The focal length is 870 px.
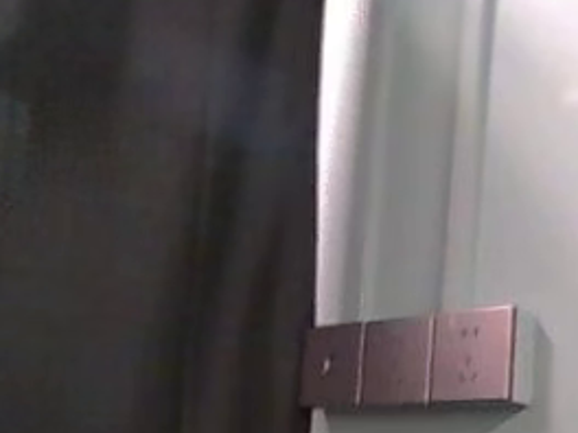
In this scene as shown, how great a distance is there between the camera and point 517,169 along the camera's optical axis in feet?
2.75

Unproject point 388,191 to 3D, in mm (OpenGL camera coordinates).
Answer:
(110, 27, -952)

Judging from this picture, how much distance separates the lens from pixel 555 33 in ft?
2.80

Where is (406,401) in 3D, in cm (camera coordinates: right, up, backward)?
(11.1, -17.6, -80.3)

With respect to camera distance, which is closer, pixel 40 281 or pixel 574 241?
pixel 574 241

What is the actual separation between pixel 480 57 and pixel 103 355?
487 mm

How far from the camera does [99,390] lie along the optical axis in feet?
2.79

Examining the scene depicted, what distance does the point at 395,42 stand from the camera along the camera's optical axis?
1.01 m

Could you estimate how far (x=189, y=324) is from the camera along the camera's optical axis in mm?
905

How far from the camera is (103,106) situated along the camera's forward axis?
92.3 centimetres

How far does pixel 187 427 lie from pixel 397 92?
1.419 ft

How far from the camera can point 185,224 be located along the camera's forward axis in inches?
36.56

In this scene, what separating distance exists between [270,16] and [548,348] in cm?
51.1

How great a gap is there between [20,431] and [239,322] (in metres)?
0.24

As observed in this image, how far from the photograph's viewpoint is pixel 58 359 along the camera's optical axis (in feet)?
2.75

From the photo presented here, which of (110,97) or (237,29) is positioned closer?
(110,97)

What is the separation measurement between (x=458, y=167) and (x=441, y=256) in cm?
9.5

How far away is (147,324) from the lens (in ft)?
2.91

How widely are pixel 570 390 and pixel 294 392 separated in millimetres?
306

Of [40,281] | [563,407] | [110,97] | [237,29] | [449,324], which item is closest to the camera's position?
[563,407]

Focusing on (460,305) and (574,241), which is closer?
(574,241)

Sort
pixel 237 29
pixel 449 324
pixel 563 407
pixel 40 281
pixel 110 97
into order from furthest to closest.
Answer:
pixel 237 29
pixel 110 97
pixel 40 281
pixel 449 324
pixel 563 407

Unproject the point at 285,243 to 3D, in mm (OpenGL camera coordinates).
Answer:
(-2, -32, -964)
